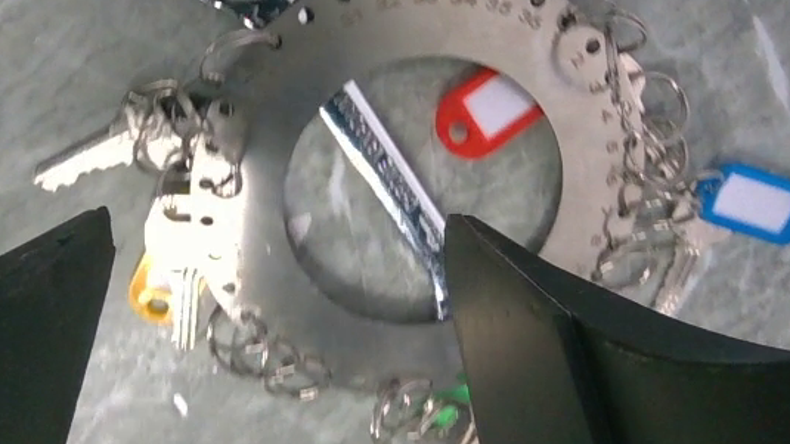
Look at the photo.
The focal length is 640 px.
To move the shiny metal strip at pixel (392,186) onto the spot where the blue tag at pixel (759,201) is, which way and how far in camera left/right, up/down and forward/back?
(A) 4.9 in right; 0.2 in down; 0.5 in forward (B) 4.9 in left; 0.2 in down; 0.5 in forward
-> A
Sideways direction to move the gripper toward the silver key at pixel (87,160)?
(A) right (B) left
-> B
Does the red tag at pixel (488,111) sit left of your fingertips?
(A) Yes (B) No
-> B
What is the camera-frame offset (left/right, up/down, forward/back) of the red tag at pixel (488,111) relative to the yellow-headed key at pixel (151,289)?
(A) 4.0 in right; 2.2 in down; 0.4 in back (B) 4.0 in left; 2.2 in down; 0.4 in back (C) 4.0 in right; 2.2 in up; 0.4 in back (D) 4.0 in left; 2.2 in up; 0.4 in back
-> C
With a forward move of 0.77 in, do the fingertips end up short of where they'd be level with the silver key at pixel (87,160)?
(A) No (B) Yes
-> B
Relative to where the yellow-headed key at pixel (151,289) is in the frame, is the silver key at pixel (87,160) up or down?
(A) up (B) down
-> A
